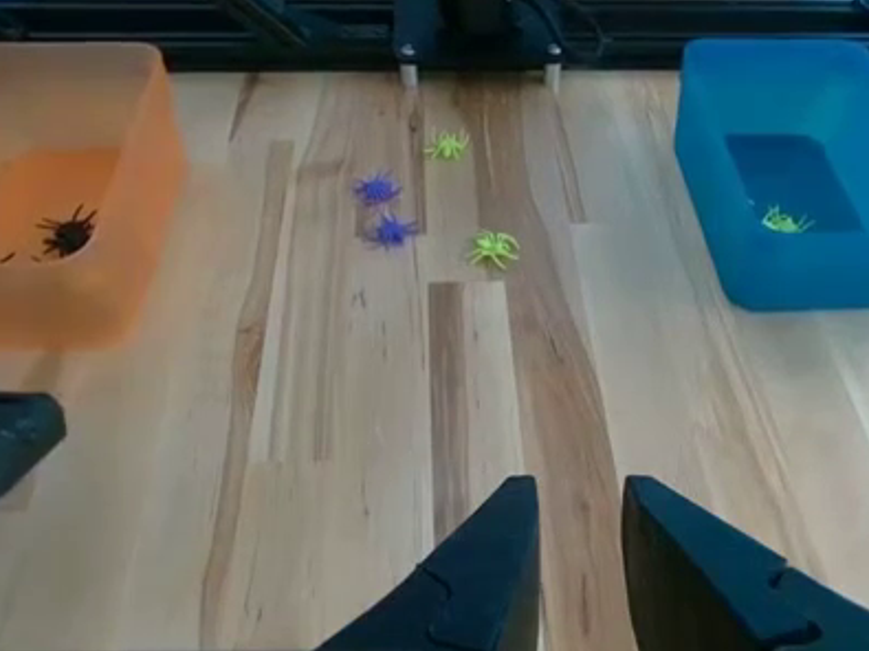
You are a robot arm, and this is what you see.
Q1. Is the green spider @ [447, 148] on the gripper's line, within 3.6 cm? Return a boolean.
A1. false

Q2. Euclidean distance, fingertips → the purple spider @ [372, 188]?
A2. approximately 39.3 cm

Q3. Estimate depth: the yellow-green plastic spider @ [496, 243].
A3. approximately 43.5 cm

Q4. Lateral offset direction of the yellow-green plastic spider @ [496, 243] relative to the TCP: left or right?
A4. left

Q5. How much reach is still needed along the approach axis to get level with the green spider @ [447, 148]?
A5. approximately 41.7 cm

